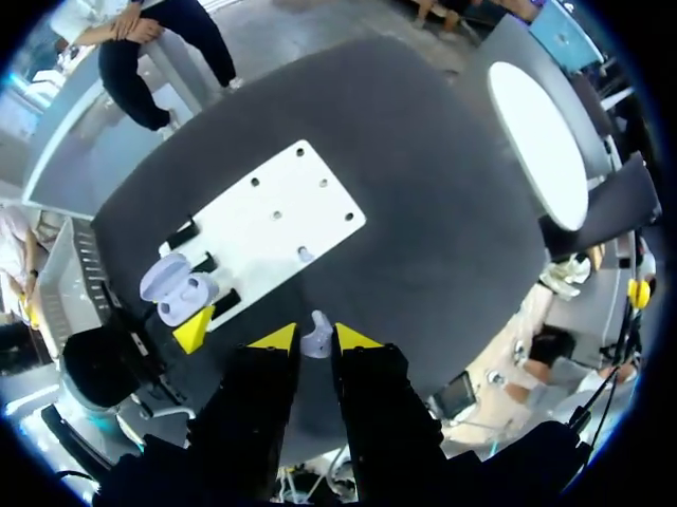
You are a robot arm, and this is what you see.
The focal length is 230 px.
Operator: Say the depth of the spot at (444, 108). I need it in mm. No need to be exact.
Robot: Close to 336 millimeters.
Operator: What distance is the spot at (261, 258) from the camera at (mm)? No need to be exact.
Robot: Roughly 305 millimeters.
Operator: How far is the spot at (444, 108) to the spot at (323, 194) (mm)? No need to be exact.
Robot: I'd say 315 millimeters.
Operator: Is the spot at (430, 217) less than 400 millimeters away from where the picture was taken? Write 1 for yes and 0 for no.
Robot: 1
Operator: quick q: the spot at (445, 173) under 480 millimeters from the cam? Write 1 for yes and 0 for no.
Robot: 1
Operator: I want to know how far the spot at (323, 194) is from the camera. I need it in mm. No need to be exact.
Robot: It's 313 millimeters away.
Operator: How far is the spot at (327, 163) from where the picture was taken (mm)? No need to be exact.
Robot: 323 millimeters or so.
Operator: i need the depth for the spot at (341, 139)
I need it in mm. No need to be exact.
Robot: Estimated at 326 millimeters.
